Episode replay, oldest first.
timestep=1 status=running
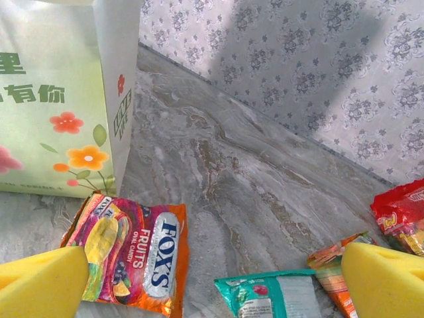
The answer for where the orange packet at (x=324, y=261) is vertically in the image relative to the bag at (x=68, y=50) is down.
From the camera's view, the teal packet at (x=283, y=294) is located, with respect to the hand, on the right.
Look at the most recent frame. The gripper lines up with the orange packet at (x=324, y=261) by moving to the right.
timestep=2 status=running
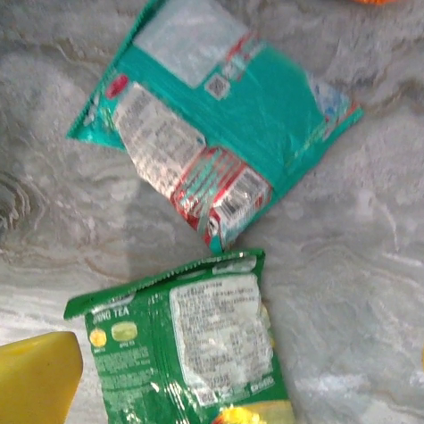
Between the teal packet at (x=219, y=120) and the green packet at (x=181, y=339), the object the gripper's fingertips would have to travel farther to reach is the teal packet.
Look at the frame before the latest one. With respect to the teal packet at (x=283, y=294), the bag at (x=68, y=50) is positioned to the left in the frame.
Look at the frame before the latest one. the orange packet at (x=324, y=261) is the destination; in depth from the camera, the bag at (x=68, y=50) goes farther
